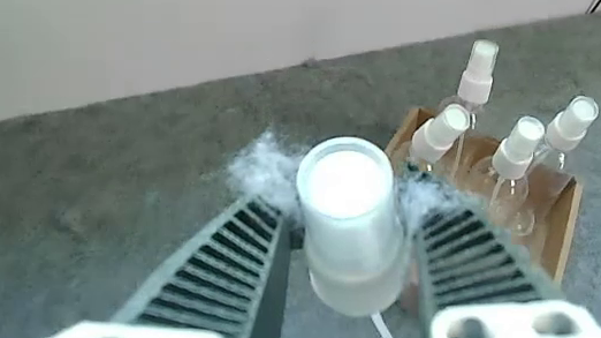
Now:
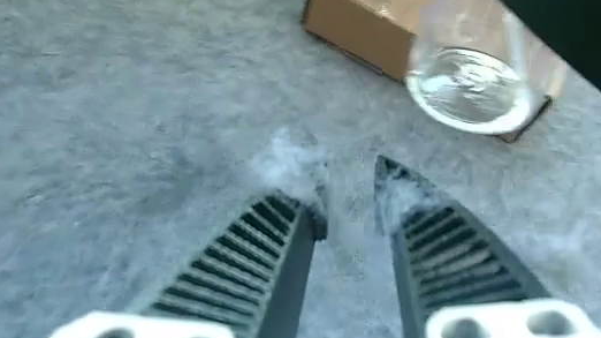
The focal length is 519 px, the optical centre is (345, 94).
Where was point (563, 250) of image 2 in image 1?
out of view
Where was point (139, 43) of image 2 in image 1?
hidden
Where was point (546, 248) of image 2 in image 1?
out of view
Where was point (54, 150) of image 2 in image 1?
out of view
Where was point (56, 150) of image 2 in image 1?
out of view
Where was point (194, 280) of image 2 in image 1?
on the gripper
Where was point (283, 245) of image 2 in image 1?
on the gripper
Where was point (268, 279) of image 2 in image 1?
on the gripper
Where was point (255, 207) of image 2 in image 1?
on the gripper
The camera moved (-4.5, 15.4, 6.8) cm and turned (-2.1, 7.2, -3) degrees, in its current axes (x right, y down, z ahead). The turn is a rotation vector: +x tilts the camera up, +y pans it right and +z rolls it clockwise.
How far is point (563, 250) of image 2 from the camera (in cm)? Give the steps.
Same point in image 1: out of view, so can't triangulate
Depth by eye ≈ 27.2 cm
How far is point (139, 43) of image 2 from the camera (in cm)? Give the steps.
Same point in image 1: hidden, so can't triangulate
Depth by eye ≈ 29.4 cm
